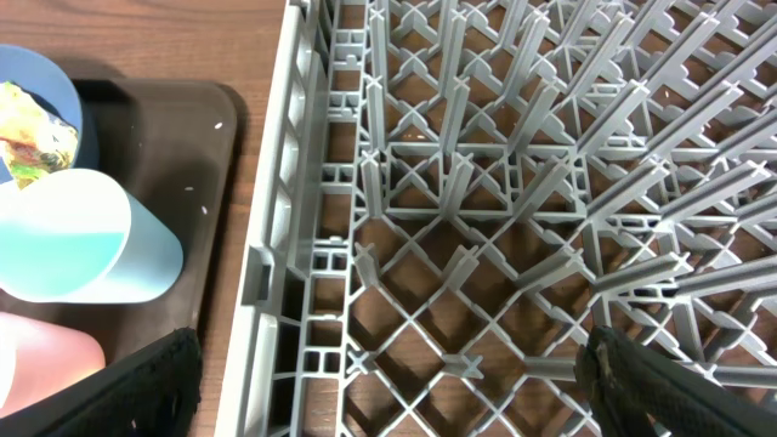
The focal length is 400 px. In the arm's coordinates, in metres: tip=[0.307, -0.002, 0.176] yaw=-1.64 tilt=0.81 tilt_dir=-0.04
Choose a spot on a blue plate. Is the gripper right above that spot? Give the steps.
Blue plate: pixel (28, 68)
Spot straight below the gripper: (394, 370)
Error right in the picture: about -0.292 m
Error up in the picture: about 0.222 m
Picture right, in the arm's axes = (cos(yaw), sin(yaw)) = (cos(-1.64), sin(-1.64)) = (-0.069, -0.998)
Picture up, in the arm's axes = (-sin(yaw), cos(yaw)) = (0.998, -0.069)
Move = error right * picture right + error up * picture up = -0.292 * (-0.069, -0.998) + 0.222 * (0.998, -0.069) = (0.242, 0.276) m
Target = tip + move = (0.307, -0.002) + (0.242, 0.276) = (0.549, 0.274) m
Distance to move = sqrt(0.242^2 + 0.276^2) = 0.367 m
Lined up (within 0.02 m)? 0.367 >= 0.02, so no
